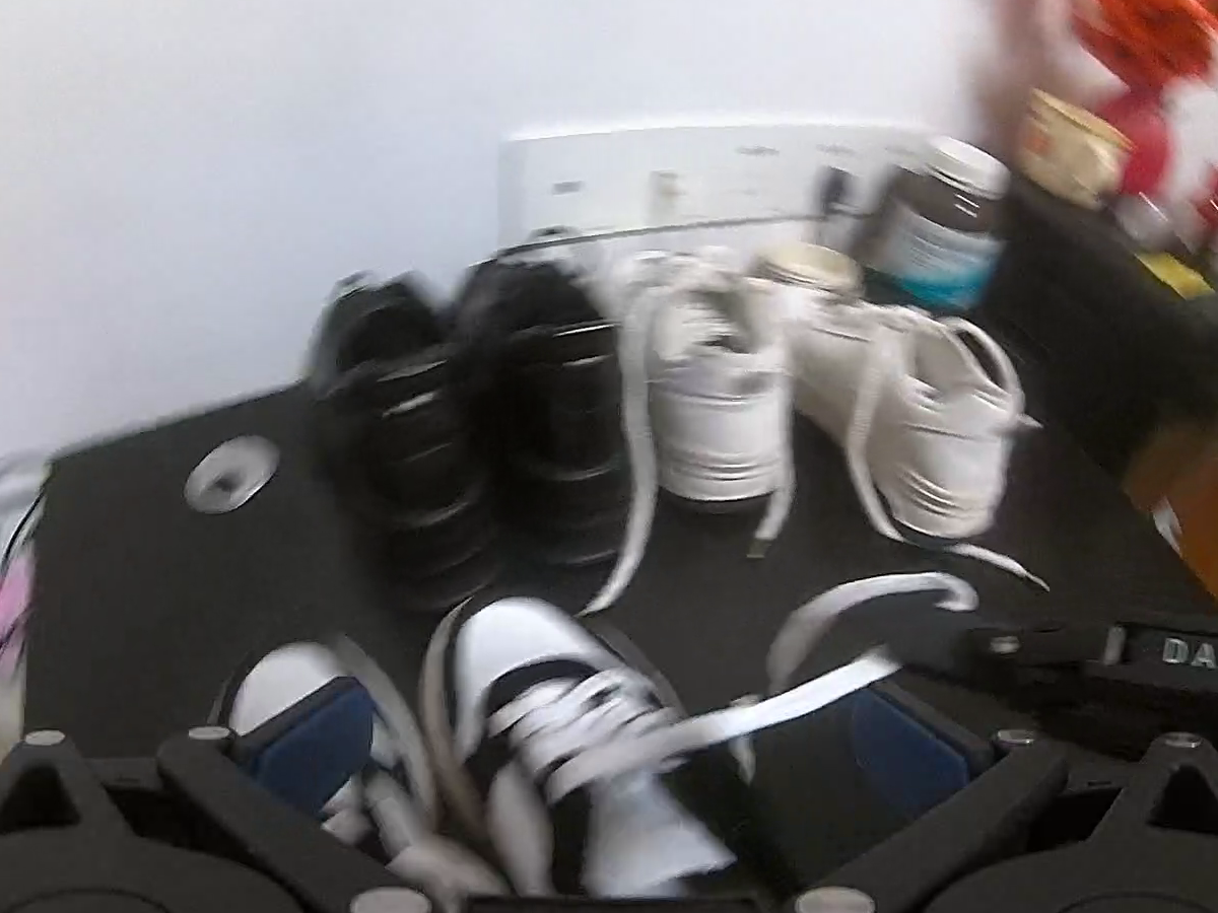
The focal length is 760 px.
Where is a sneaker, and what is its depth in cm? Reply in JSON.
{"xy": [535, 343], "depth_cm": 38.1}
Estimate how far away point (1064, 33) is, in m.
0.610
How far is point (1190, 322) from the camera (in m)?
0.477
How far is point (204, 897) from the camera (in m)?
0.055
